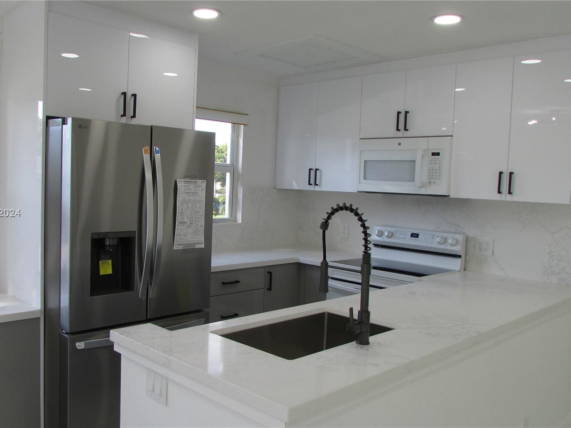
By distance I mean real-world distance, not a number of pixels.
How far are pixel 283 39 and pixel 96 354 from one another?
6.75ft

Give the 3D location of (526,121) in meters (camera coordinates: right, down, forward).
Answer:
(1.38, -0.53, 3.07)

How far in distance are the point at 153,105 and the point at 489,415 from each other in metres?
2.25

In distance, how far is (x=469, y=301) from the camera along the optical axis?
2535 mm

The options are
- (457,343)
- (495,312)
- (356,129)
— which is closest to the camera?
(457,343)

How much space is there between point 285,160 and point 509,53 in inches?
72.1

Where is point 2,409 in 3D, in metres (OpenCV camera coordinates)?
(-1.33, 0.92, 2.35)

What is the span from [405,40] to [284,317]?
1927 mm

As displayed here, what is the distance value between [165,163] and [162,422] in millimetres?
1405

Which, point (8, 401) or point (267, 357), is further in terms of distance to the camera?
point (8, 401)

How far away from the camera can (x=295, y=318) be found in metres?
2.09

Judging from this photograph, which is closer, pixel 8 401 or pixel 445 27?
pixel 8 401

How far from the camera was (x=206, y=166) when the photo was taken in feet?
9.24

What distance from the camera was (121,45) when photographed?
2.70 meters

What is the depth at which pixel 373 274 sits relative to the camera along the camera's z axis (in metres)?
3.54

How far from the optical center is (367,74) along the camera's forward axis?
3738 mm

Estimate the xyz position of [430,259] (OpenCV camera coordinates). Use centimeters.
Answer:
(101, 32, 369)

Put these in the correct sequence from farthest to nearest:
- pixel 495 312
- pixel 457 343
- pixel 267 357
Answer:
pixel 495 312 → pixel 457 343 → pixel 267 357

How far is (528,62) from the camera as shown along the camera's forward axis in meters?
3.07

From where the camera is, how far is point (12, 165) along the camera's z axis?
2680 millimetres

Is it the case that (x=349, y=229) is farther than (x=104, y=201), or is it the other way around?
(x=349, y=229)

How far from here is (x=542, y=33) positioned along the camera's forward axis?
2927mm

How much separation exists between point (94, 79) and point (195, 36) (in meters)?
0.73
